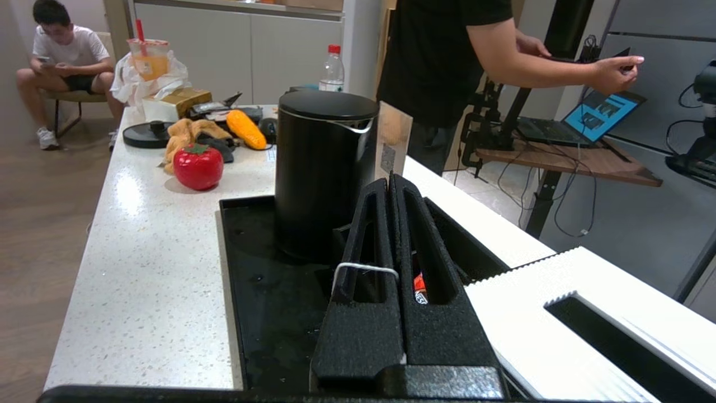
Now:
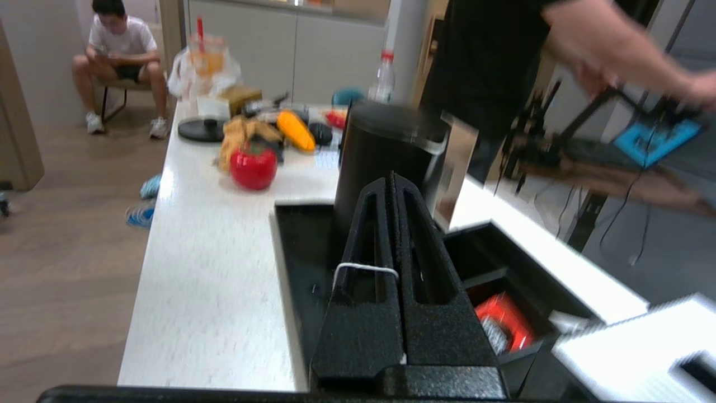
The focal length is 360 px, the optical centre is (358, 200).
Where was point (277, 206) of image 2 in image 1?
[223, 202]
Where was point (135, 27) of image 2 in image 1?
[83, 35]
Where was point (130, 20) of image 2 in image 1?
[76, 29]
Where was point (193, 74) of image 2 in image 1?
[137, 77]
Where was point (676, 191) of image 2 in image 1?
[620, 162]
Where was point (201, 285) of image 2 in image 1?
[140, 284]
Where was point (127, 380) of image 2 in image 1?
[56, 381]
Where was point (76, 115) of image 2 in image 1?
[27, 131]
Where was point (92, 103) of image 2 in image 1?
[42, 117]
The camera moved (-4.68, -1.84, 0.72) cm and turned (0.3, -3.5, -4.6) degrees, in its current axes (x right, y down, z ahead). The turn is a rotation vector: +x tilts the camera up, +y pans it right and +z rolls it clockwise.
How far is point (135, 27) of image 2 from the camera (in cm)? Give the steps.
In image 1: (83, 35)
Lens distortion: small
With the camera's turn undone = (83, 35) rotated by (-0.3, 3.5, 4.6) degrees = (130, 24)
Shift in x = 130 - 135 = -5 px, too small to triangulate
Estimated depth ≈ 270.5 cm
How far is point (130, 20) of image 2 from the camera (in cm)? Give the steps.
In image 1: (76, 29)
Lens distortion: small
With the camera's turn undone = (76, 29) rotated by (-0.3, 3.5, 4.6) degrees = (124, 18)
Shift in x = 124 - 130 = -6 px, too small to triangulate
Estimated depth ≈ 268.5 cm
